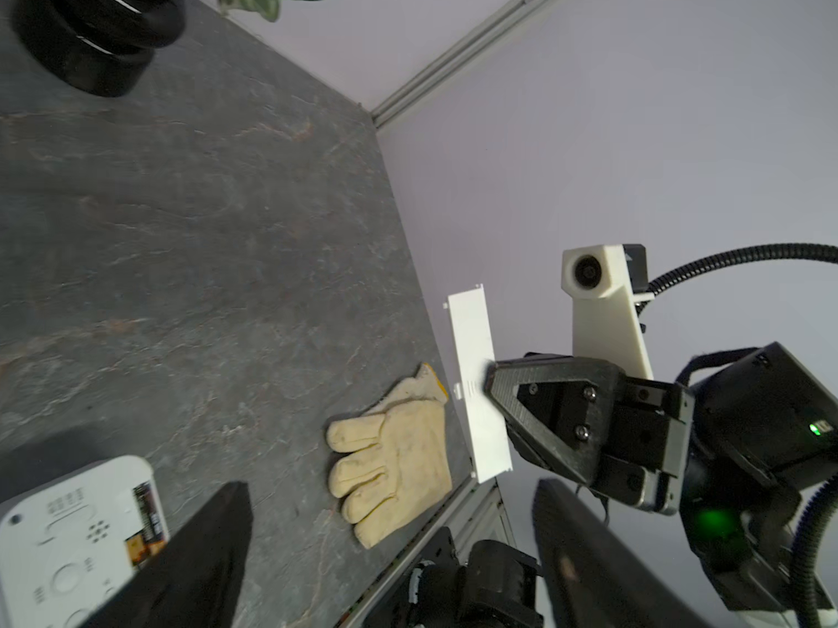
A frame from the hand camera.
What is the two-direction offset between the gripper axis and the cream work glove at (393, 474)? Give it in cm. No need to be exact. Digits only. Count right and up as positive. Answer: (1, -31)
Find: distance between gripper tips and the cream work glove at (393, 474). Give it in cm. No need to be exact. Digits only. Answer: 41
